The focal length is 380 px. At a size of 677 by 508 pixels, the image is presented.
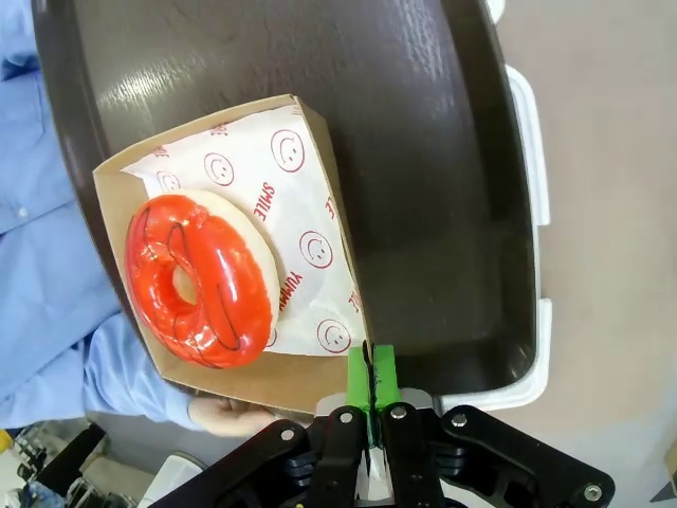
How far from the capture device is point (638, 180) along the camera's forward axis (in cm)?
38.0

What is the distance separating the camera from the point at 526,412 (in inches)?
21.10

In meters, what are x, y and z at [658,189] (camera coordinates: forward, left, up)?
(0.375, -0.442, 0.097)

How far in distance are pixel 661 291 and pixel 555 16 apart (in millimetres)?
421

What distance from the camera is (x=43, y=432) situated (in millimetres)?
3547

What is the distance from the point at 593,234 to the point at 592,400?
31.1 cm

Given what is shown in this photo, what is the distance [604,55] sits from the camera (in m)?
0.329

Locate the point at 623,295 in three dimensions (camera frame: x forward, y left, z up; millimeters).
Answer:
(441, -425, -49)

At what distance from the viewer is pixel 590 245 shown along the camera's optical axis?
0.422 meters

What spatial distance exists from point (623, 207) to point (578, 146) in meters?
0.112

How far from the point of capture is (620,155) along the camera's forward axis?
1.221 feet

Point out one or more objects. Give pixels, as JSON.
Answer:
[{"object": "dark tray", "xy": [422, 160]}, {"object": "carton", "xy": [308, 379]}, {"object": "red donut", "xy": [201, 280]}]

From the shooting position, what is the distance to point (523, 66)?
0.352 m

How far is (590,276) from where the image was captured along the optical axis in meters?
0.438

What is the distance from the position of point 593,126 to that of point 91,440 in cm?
409.1

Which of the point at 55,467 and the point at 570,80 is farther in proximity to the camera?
the point at 55,467

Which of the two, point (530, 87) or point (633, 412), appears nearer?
point (530, 87)

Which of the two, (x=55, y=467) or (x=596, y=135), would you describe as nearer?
(x=596, y=135)
